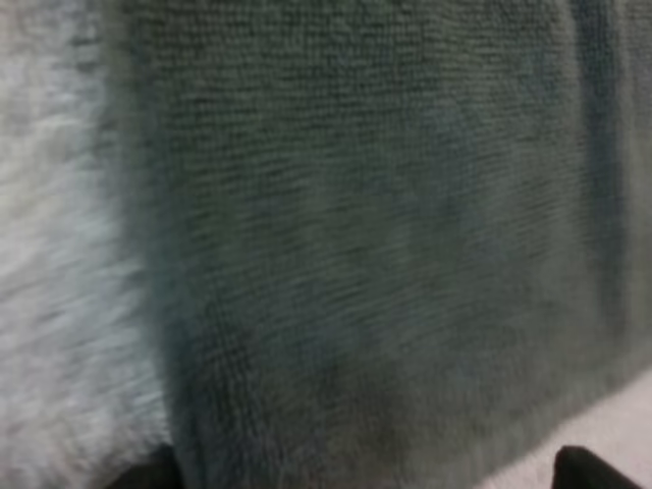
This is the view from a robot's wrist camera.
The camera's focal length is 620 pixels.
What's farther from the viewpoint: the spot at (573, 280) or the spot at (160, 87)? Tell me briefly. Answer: I think the spot at (573, 280).
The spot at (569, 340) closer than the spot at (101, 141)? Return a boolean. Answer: false
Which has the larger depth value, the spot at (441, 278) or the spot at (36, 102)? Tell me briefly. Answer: My answer is the spot at (441, 278).
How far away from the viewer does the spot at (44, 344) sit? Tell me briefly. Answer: That's 12.6 cm.
